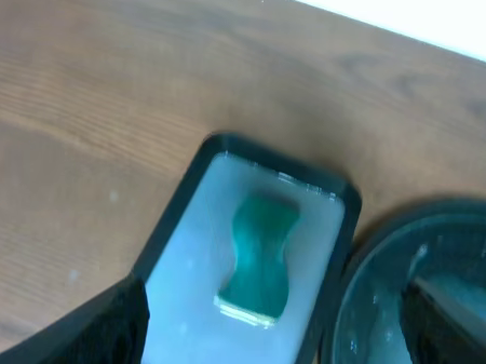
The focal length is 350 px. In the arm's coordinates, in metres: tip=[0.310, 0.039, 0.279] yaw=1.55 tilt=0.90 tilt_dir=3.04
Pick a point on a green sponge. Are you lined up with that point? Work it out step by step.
Green sponge: pixel (252, 296)
Spot straight below the gripper: (242, 325)
Error right in the picture ≈ 0.008 m
Error up in the picture ≈ 0.024 m
Picture right, in the arm's axes = (cos(yaw), sin(yaw)) = (cos(1.55), sin(1.55)) = (0.021, 1.000)
Picture up, in the arm's axes = (-sin(yaw), cos(yaw)) = (-1.000, 0.021)
Move = error right * picture right + error up * picture up = 0.008 * (0.021, 1.000) + 0.024 * (-1.000, 0.021) = (-0.024, 0.009) m
Target = tip + move = (0.310, 0.039) + (-0.024, 0.009) = (0.286, 0.048) m
Distance to move = sqrt((-0.024)^2 + 0.009^2) = 0.026 m
Lined up (within 0.02 m)? 0.026 >= 0.02, so no
